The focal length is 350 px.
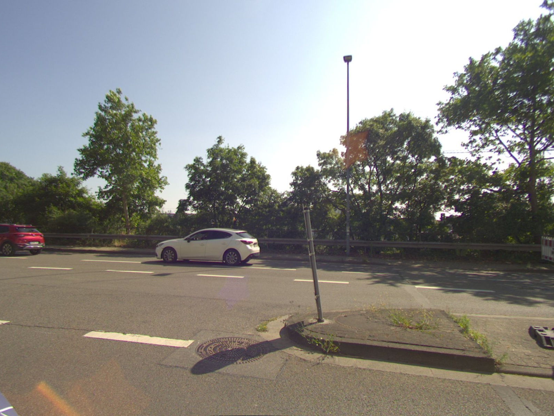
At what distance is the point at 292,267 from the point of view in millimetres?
13485

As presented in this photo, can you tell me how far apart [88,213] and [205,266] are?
16.2 m

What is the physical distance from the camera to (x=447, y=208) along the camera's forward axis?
71.9 ft

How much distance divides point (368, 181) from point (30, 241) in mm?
19391

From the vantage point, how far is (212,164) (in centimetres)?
2197

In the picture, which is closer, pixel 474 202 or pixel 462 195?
pixel 474 202

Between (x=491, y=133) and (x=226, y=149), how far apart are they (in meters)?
15.7

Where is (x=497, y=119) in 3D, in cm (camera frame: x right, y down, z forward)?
(1246, -490, 2063)

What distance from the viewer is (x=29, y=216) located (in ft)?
76.1

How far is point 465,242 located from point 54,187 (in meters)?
27.8

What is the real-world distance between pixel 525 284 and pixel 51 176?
2844 centimetres

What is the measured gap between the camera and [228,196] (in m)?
21.1

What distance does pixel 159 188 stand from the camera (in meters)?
21.6

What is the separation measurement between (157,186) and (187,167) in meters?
2.25

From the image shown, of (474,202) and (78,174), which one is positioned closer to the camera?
(474,202)

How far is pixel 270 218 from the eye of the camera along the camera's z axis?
19942 millimetres

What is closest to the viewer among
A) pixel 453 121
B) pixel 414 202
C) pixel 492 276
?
pixel 492 276

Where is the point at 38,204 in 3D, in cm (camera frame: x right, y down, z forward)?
(-1699, -24, 2346)

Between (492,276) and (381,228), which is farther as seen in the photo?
(381,228)

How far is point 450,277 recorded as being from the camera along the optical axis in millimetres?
11520

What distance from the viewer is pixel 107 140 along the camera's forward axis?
21.9 meters

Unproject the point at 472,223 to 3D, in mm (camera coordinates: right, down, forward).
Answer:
(9361, 713, 17443)

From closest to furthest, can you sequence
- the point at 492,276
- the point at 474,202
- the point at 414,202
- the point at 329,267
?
1. the point at 492,276
2. the point at 329,267
3. the point at 474,202
4. the point at 414,202
